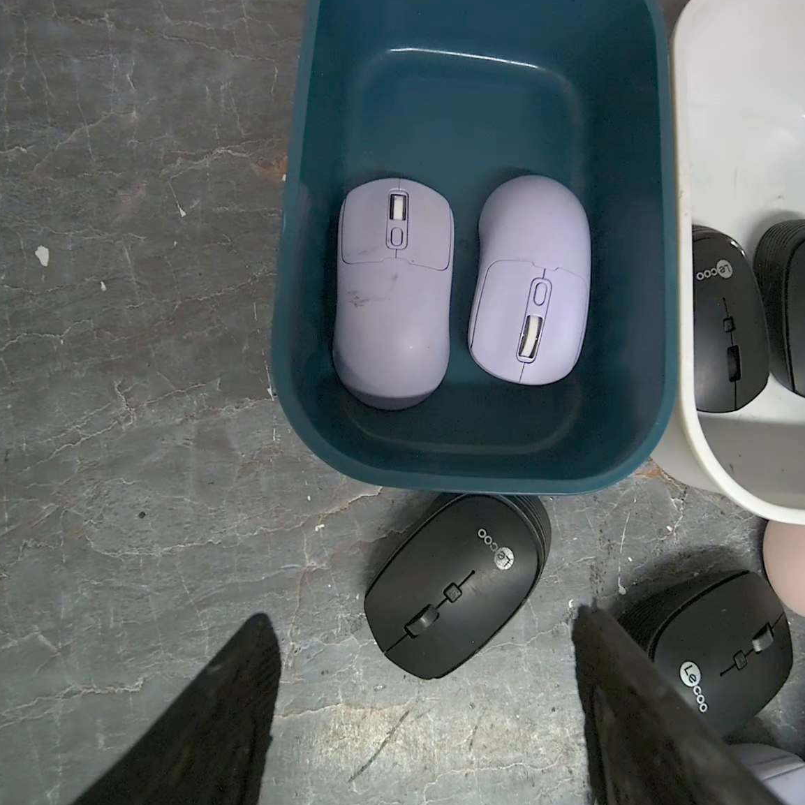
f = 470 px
Shift the hand to face the teal bin at [459, 88]: how much over and up or down? In cm, please. Roughly is fine. Format: JSON Use signs: + is right and up.
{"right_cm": 2, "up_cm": 11}
From the wrist camera, does the black mouse at [454, 582] show up left or right of the gripper? Format: JSON
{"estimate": "right"}
Along the approach axis only, how far from the fingertips to the black mouse at [454, 582]? In cm, please. Roughly is fine. Format: JSON
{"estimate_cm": 9}
